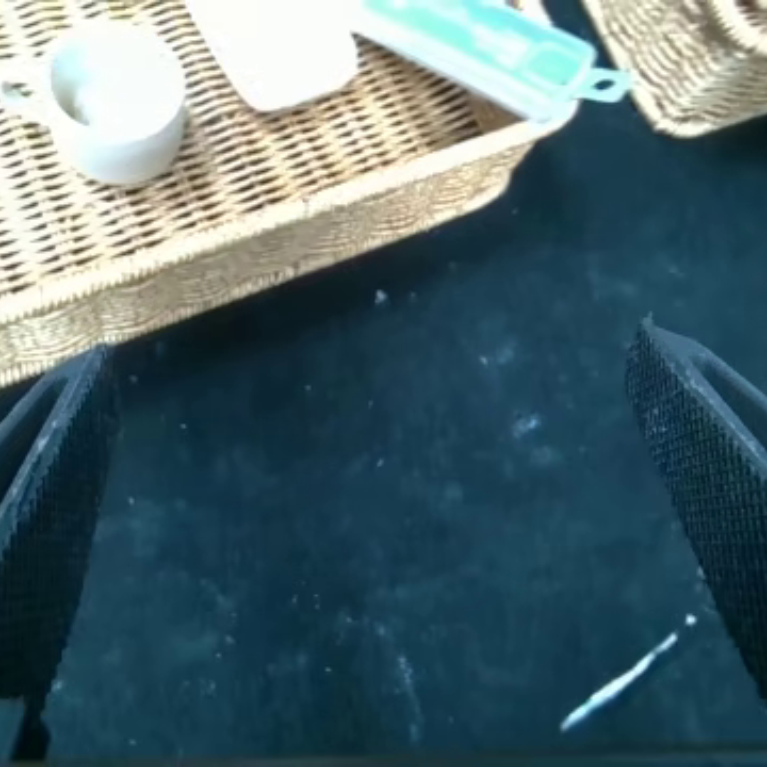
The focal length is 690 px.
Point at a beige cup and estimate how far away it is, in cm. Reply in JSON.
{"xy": [96, 88], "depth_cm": 28.4}
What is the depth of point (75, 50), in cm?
27.0
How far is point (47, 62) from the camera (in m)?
0.259
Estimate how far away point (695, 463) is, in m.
0.099
